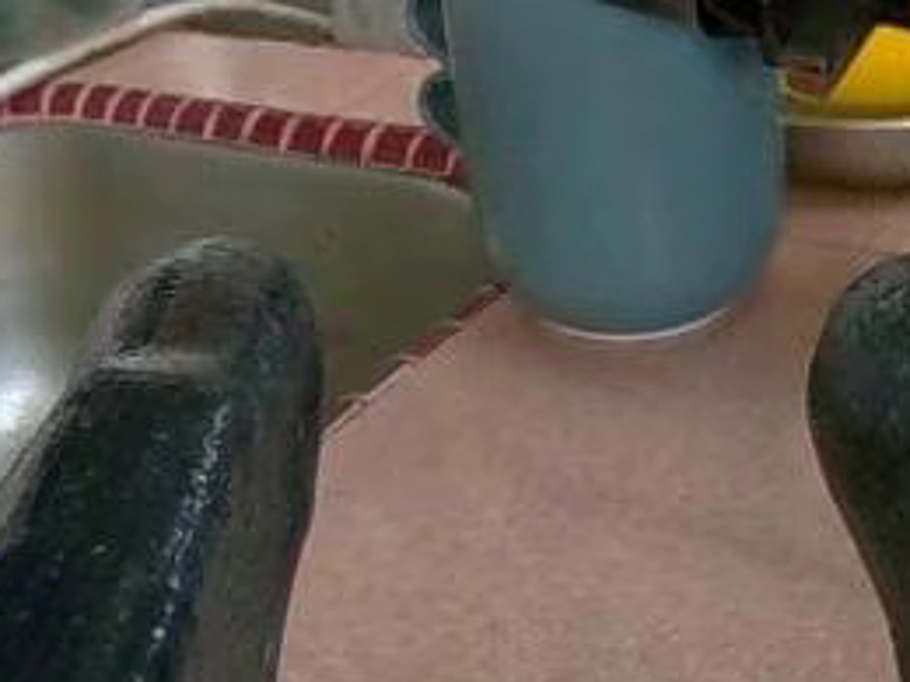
Q: What's the minimum gripper opening that fits around the cup at pixel <614, 134>? Give it in cm. Reply in plain English.
A: Roughly 10 centimeters.
